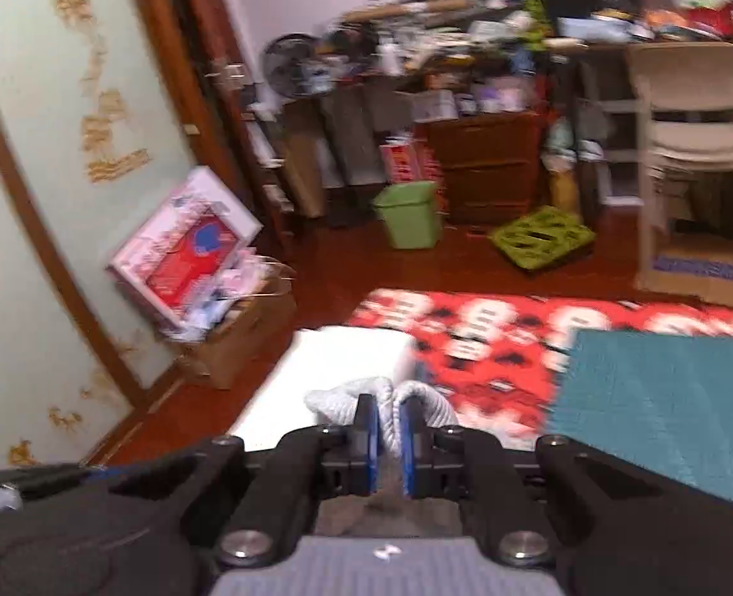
nearer of pixel (x=35, y=147) and pixel (x=548, y=207) ... pixel (x=35, y=147)
depth of pixel (x=394, y=192) ... 6.6 feet
pixel (x=466, y=120) depth from viewpoint ... 5.7 feet
distance from camera to pixel (x=439, y=129) ... 6.0 feet
camera depth of pixel (x=71, y=120) ... 4.1 feet
